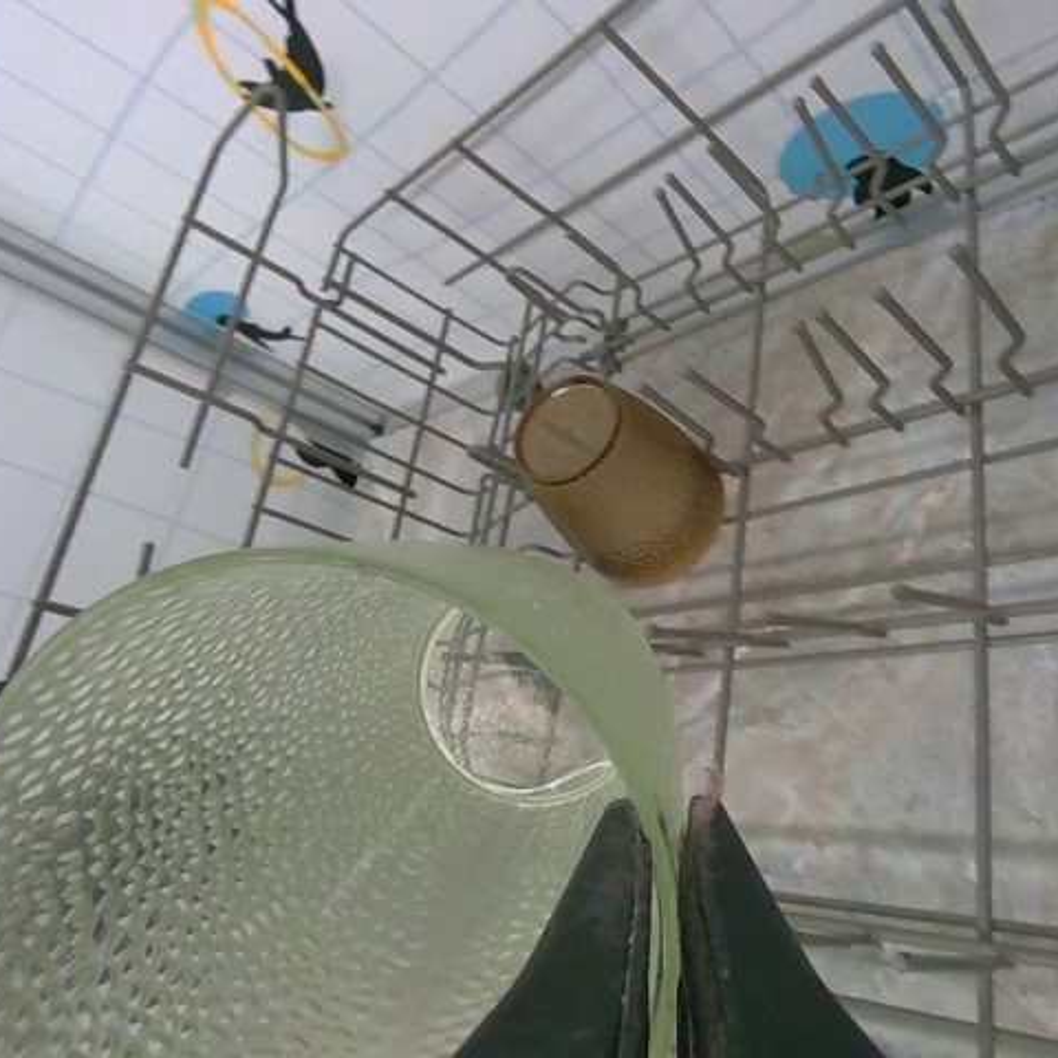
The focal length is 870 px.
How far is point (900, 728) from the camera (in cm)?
33.4
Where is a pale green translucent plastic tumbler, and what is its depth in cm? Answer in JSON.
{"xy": [221, 847], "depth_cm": 11.7}
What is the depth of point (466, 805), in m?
0.160
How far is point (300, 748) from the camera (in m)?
0.133
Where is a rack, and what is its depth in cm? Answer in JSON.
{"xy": [759, 287], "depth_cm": 47.9}
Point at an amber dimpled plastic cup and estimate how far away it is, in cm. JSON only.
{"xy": [611, 472], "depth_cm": 33.0}
